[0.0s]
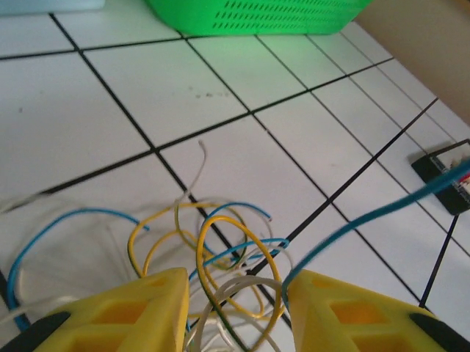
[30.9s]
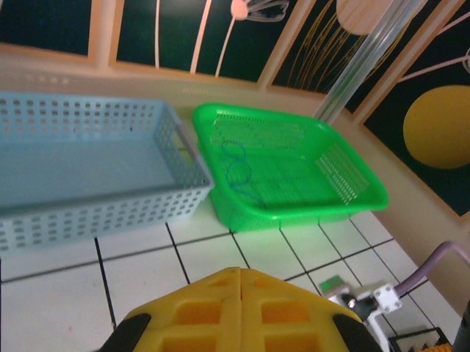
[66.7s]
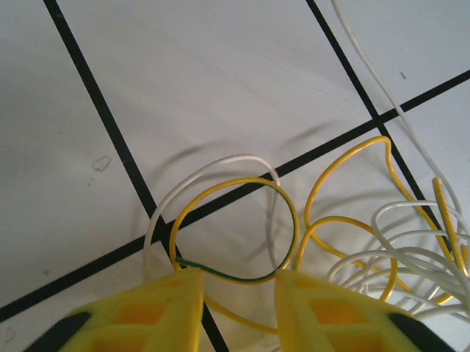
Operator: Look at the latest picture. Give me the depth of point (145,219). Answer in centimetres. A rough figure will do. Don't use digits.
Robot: Ten centimetres
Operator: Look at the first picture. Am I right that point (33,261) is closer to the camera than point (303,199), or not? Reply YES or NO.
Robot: YES
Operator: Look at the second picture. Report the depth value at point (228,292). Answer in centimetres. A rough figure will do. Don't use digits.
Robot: Seven centimetres
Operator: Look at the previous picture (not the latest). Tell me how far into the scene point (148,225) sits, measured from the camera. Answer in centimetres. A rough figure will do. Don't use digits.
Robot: Forty-two centimetres
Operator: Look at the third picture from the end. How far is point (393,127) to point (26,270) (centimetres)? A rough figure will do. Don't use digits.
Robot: Thirty-eight centimetres
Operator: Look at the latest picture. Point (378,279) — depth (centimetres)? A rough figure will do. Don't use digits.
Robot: Eleven centimetres
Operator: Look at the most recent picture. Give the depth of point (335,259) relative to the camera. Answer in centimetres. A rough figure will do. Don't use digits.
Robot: Eleven centimetres
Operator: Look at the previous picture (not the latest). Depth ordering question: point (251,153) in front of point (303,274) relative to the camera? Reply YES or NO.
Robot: NO
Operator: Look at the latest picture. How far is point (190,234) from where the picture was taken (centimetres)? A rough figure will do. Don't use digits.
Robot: Ten centimetres
